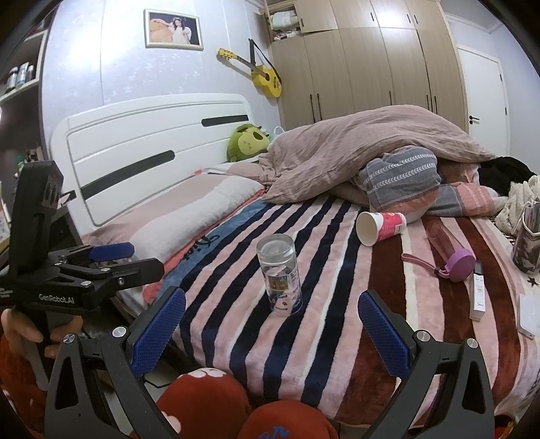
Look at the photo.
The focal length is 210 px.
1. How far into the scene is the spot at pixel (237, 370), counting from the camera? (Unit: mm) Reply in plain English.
303 millimeters from the camera.
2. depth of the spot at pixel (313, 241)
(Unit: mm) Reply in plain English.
527 millimeters or so.
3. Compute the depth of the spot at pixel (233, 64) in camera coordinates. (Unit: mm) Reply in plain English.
That's 1388 millimeters.
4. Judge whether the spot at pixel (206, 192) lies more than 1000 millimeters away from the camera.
No.
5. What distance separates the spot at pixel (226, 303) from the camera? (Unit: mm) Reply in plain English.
Roughly 386 millimeters from the viewpoint.
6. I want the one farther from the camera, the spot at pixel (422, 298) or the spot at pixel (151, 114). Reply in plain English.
The farther one is the spot at pixel (151, 114).
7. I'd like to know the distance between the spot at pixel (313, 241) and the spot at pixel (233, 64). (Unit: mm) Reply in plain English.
I get 1779 millimeters.
